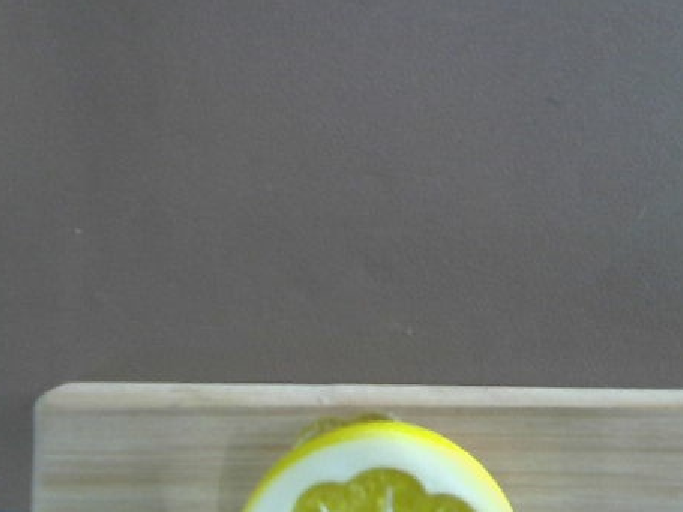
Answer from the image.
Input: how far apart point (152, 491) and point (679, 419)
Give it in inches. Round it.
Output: 4 inches
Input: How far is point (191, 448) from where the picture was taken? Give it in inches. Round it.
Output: 6 inches
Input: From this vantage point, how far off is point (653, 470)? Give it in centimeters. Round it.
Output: 14 centimeters
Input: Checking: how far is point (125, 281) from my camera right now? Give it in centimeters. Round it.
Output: 17 centimeters
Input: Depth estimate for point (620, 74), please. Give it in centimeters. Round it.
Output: 17 centimeters
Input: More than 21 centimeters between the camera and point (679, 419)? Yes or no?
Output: no
